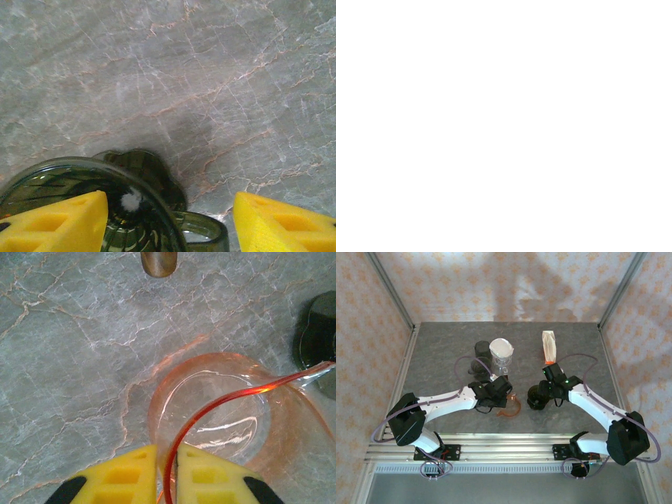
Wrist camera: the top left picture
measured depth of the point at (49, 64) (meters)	0.183
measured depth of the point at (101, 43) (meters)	0.177
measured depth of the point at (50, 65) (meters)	0.183
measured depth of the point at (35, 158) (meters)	0.186
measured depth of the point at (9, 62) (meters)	0.187
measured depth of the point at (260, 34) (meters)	0.162
